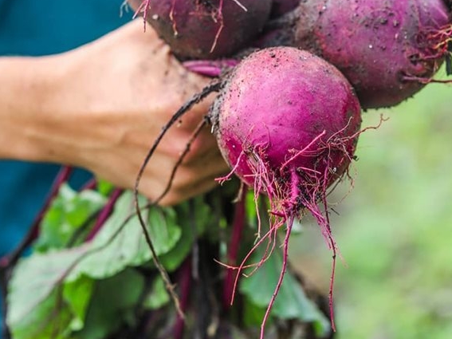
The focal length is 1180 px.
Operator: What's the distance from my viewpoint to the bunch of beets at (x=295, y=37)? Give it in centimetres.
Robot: 60.7
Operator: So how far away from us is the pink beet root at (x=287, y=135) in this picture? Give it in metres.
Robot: 0.547
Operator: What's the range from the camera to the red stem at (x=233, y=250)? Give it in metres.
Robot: 0.667
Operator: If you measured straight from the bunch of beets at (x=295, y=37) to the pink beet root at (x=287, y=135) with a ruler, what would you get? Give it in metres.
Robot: 0.078
